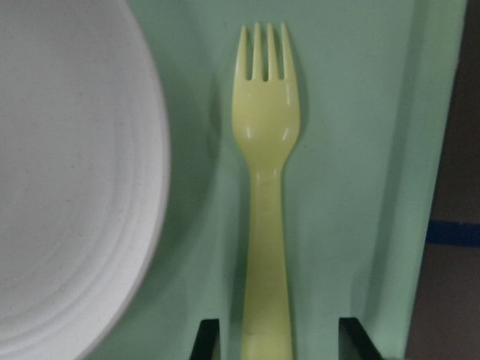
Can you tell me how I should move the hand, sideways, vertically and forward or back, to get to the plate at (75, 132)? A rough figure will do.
8 cm to the left; 9 cm up; 0 cm forward
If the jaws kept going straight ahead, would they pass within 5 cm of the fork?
Nope
